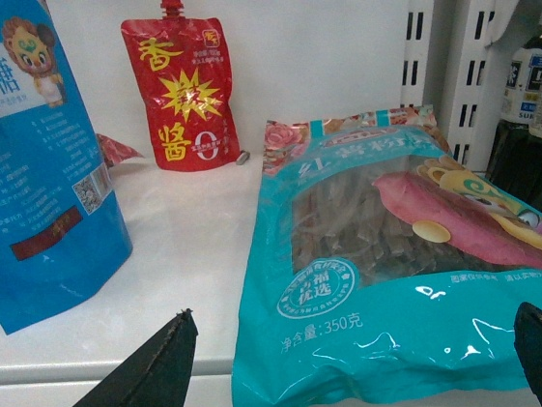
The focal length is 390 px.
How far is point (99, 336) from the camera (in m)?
0.21
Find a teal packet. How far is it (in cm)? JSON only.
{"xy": [393, 266], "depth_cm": 19.6}
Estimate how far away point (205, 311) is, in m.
0.23
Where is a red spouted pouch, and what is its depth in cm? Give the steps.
Location: (179, 57)
Endpoints: (142, 97), (231, 73)
Size in pixels = √((231 - 142)² + (97 - 73)²) = 92 px
Actual size ≈ 9.6 cm
Distance from the camera = focal length · actual size / size in pixels = 390 · 9.6 / 92 = 40.7 cm
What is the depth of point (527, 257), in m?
0.20
